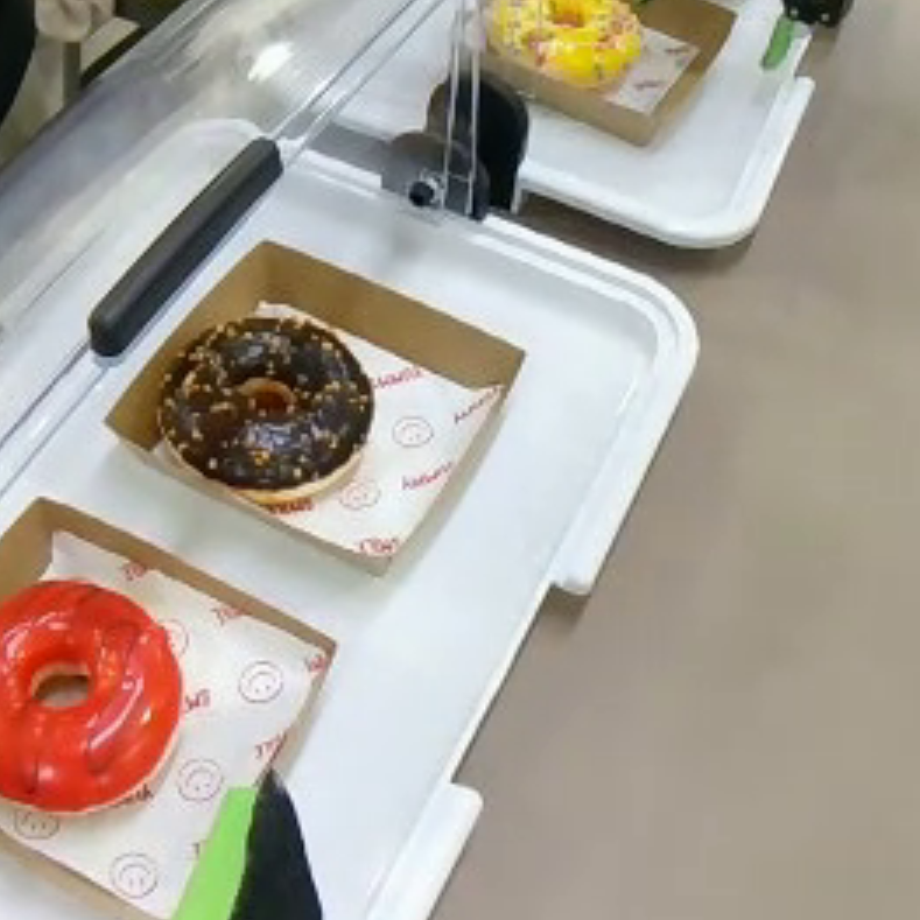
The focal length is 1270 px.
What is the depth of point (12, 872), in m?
0.421
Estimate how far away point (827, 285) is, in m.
0.675
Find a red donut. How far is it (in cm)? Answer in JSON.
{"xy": [82, 757], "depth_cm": 42.1}
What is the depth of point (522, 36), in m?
0.727
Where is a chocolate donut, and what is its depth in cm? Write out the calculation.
Position in the image: (267, 400)
Endpoints: (181, 360), (359, 450)
Span in the image = √((359 - 181)² + (450 - 360)²) = 199 px
Physical span ≈ 8.7 cm
Distance from the camera = focal length × physical span / span in the image = 1270 × 8.7 / 199 = 55.5 cm
